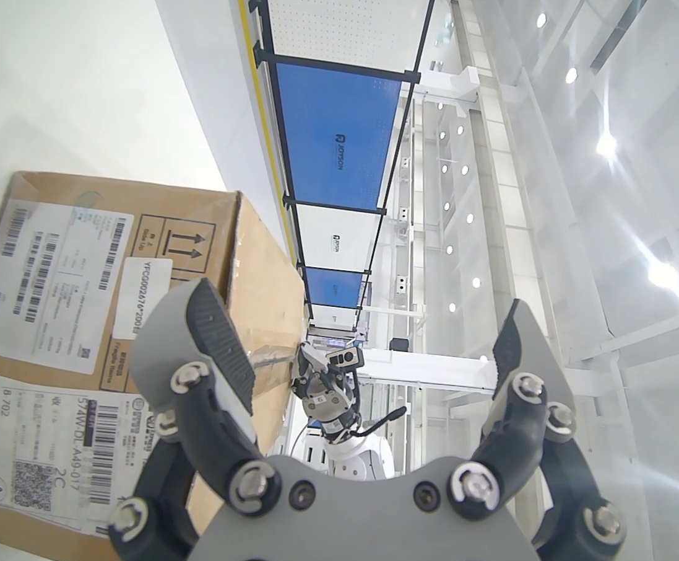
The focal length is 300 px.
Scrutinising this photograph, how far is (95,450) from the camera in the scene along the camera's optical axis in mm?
168

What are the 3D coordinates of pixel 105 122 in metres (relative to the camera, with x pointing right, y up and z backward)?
(-0.216, 0.145, -0.279)

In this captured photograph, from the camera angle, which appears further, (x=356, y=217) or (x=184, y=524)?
(x=356, y=217)

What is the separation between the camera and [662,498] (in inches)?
104.01

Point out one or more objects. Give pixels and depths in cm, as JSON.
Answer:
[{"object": "box", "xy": [54, 331], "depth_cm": 18.2}]

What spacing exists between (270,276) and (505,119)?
727.8 cm

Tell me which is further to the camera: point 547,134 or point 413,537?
point 547,134

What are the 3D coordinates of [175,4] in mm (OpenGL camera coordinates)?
(-701, 1165, -1238)

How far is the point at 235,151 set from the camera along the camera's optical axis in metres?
2.037

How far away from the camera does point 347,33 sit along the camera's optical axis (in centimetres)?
185.2

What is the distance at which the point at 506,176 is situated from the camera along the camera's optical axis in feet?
17.908

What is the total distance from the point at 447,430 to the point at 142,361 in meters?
6.844

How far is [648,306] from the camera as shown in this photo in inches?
124.52

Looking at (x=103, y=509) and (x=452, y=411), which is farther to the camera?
(x=452, y=411)

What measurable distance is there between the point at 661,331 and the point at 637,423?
3.994 feet

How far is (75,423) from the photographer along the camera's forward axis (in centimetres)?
17.1

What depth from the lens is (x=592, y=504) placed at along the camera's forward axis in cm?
5.6

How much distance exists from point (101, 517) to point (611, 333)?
17.419 ft
